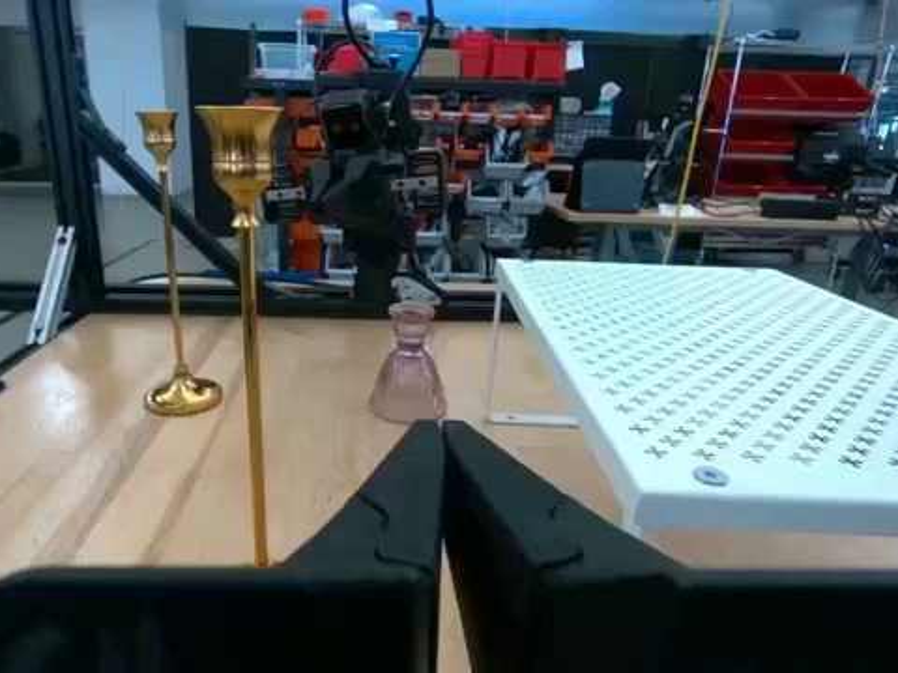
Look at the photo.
Which way is the gold holder at 184,395 from the gripper, left or right?
Left

From the tips of the fingers, how far is it to the pink vase?
15.7 inches

The gold holder at 184,395 is how far from the camera?
20.4 inches

